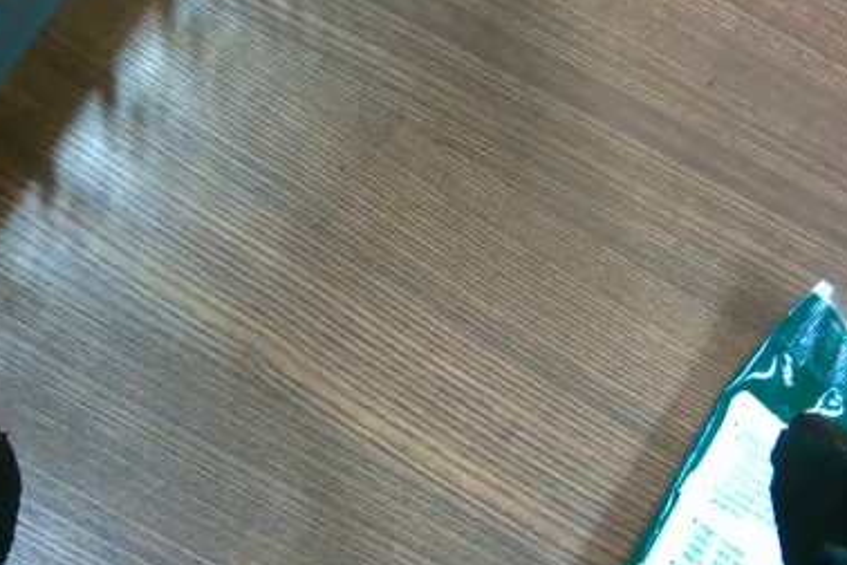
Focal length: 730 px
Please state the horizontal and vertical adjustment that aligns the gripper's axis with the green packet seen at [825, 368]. Right by 14.9 centimeters / down by 8.8 centimeters
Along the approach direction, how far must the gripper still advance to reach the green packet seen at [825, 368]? 12.8 centimeters
